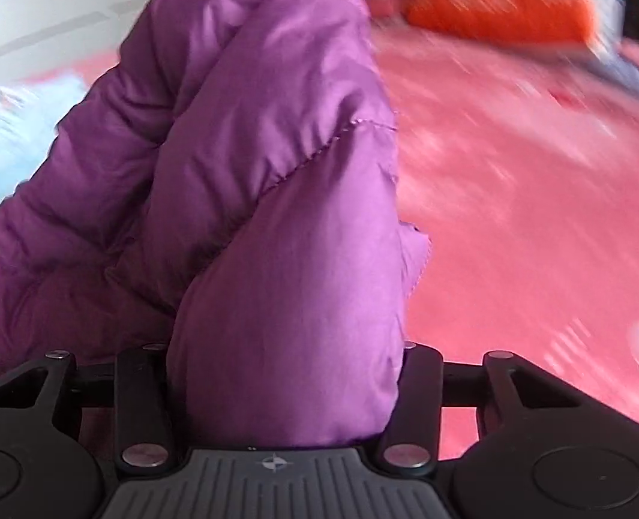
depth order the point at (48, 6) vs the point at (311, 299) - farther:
the point at (48, 6)
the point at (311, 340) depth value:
74 mm
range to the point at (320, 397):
72 mm
